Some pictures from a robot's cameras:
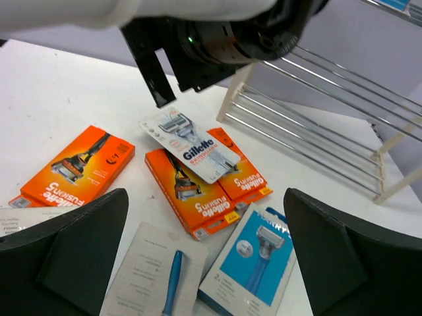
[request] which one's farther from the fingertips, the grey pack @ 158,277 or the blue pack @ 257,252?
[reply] The blue pack.
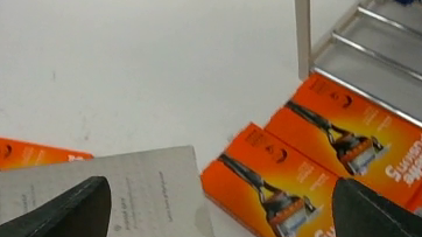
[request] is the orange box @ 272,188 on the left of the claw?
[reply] Nope.
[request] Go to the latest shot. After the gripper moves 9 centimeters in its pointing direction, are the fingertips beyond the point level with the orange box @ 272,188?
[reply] Nope.
